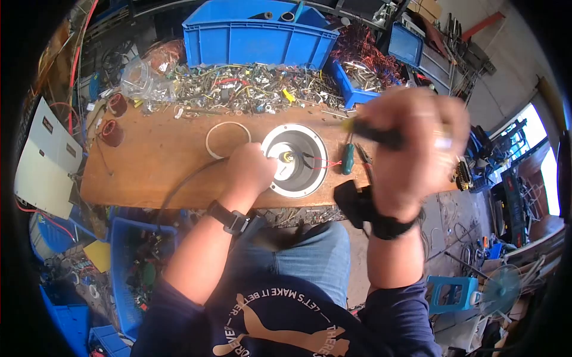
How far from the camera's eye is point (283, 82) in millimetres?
496

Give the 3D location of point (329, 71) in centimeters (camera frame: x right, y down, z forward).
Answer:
(12.5, -36.9, 55.5)

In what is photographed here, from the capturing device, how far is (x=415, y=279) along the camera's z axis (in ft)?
0.654

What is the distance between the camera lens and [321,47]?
477 mm

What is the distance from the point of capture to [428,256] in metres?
1.252

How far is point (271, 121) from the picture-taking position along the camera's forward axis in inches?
18.26

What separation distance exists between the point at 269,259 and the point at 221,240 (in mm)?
283

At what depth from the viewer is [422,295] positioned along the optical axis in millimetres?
182

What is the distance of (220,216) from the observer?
0.243 m

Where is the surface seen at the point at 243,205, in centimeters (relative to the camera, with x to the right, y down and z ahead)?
(-7.4, 4.1, 26.1)

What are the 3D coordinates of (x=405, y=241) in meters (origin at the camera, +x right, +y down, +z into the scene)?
(0.133, 0.076, 0.177)

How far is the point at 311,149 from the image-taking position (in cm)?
38.0

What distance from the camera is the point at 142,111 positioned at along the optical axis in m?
0.358
